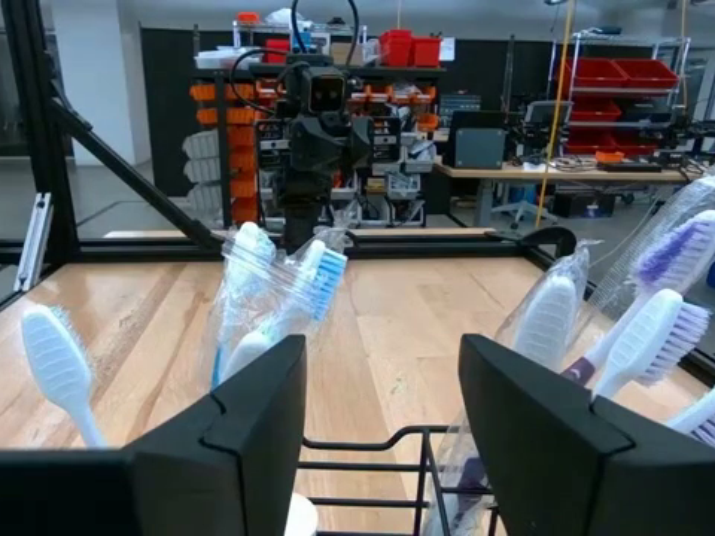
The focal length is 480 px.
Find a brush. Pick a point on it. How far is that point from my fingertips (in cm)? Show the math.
Where the fingertips would meet: at (382, 351), depth ~ 10.9 cm
Brush: at (666, 328), depth ~ 14.2 cm
Forward = object depth - fingertip depth = 14.2 - 10.9 = 3.3 cm
Right of the fingertips ~ 8.9 cm
Down from the fingertips ~ -0.1 cm
Total distance = sqrt(forward**2 + right**2 + down**2) = sqrt(3.3**2 + 8.9**2 + (-0.1)**2) = 9.5 cm
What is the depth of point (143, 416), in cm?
38.0
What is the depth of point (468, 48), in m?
4.93
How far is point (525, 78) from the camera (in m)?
5.03
